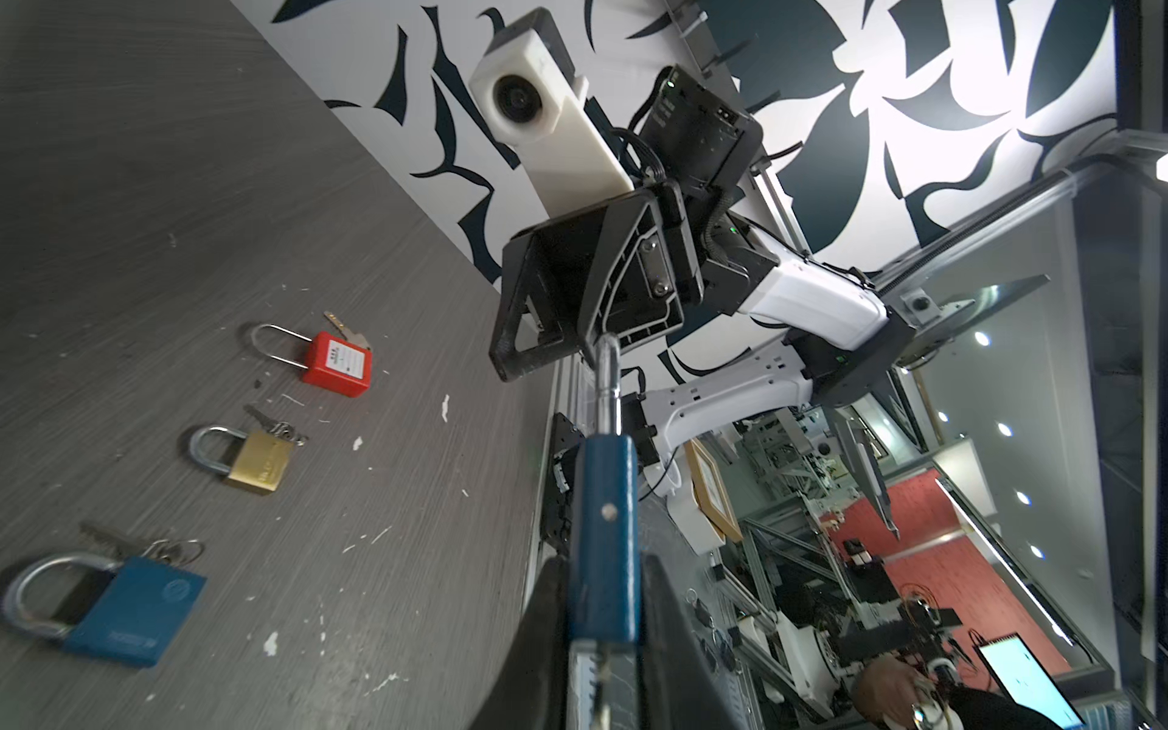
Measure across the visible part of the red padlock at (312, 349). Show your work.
True size ≈ 3.8 cm
Opposite edges: (303, 380), (318, 333)
Size in the image = √((318 − 303)² + (380 − 333)²) = 49 px
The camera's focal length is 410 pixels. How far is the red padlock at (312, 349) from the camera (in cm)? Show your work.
Distance = focal length × true size ÷ size in the image = 410 × 3.8 ÷ 49 = 31.8 cm
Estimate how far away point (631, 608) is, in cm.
7.1
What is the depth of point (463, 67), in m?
0.583
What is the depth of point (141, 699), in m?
0.192
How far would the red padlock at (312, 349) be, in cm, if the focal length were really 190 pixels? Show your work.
Distance = focal length × true size ÷ size in the image = 190 × 3.8 ÷ 49 = 14.7 cm
